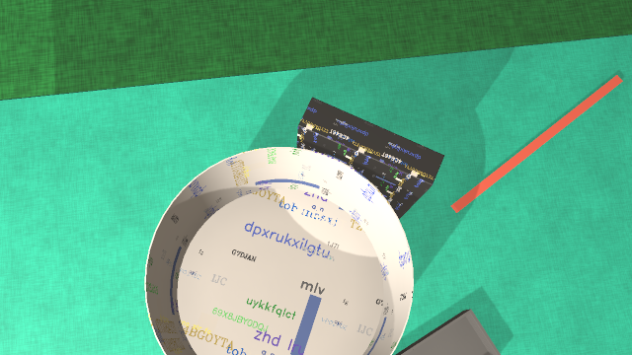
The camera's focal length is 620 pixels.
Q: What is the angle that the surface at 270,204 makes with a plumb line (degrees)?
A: 90 deg.
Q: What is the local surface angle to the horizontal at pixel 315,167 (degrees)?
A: 90 deg.
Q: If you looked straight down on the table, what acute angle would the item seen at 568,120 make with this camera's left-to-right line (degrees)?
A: 38 deg.
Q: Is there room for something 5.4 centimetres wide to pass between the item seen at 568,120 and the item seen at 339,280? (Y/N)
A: Y.
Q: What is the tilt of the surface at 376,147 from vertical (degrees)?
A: 90 deg.
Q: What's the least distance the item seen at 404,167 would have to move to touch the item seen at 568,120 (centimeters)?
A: 5.6 centimetres.
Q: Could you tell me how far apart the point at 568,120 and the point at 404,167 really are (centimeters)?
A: 32.5 centimetres.
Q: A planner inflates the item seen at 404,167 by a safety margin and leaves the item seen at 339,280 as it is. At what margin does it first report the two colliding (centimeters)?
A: 0.7 centimetres.
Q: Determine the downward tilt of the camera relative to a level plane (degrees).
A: 75 deg.
